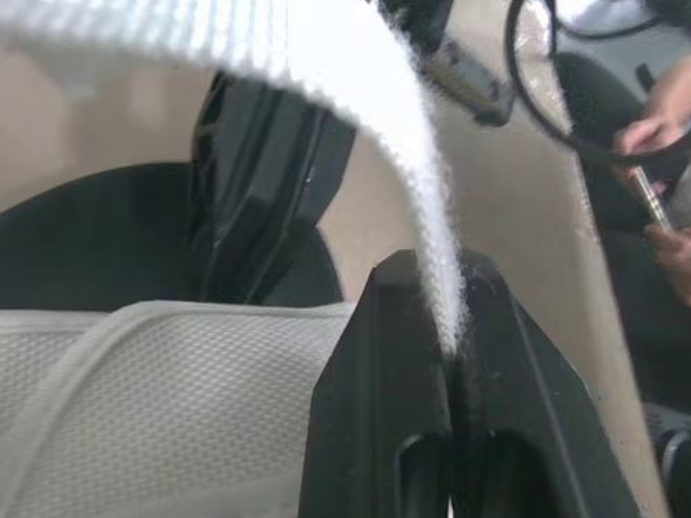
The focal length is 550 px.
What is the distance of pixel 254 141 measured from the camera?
11.4 cm

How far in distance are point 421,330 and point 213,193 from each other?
0.064 m

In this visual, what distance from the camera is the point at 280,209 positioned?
0.116 m

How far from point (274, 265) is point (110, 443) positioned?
0.152 feet

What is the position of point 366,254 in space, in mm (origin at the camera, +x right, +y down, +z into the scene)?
(7, -2, 187)

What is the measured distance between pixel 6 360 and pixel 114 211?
0.148 ft

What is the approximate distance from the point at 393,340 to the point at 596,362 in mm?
180

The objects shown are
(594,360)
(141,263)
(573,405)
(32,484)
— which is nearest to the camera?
(573,405)

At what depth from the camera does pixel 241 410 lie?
0.098 meters

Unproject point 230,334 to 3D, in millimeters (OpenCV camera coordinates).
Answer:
(-21, 14, 102)

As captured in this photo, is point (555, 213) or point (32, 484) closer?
point (32, 484)

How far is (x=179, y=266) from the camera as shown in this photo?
0.130 meters

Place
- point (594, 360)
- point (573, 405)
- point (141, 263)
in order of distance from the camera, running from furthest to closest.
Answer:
1. point (594, 360)
2. point (141, 263)
3. point (573, 405)

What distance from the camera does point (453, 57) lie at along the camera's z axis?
0.139m

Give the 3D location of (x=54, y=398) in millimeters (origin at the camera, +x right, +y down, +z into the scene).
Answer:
(-48, 23, 93)

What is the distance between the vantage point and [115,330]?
0.098m

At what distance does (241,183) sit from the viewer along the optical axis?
0.113m

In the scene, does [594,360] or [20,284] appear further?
[594,360]

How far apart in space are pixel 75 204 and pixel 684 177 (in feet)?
2.947

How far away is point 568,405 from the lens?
0.060 metres

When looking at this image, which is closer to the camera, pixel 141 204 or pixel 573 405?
pixel 573 405

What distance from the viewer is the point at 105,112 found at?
177 mm
